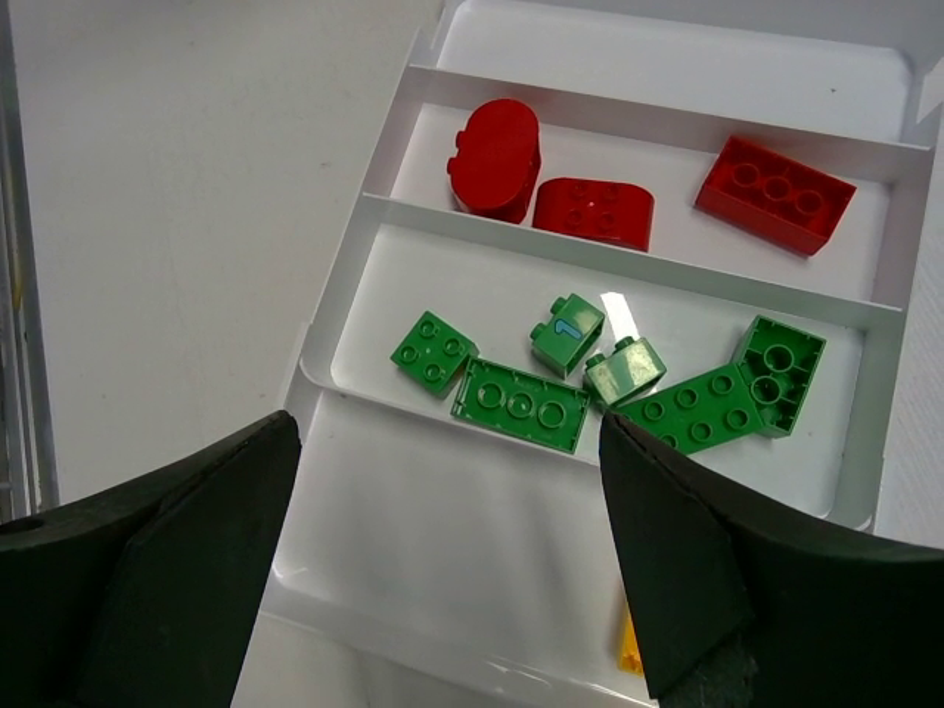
If the arm picks up objects in order from the right of the image to the left, which does it grab first, the green brick at pixel <519, 404> or the red lego at pixel <782, 199>?
1: the red lego
2: the green brick
Answer:
1: the red lego
Which side of the red lego at pixel <782, 199>, left or right in the camera view, faces away from the green brick at pixel <519, 404>?
1: right
2: left
Answer:
1: right
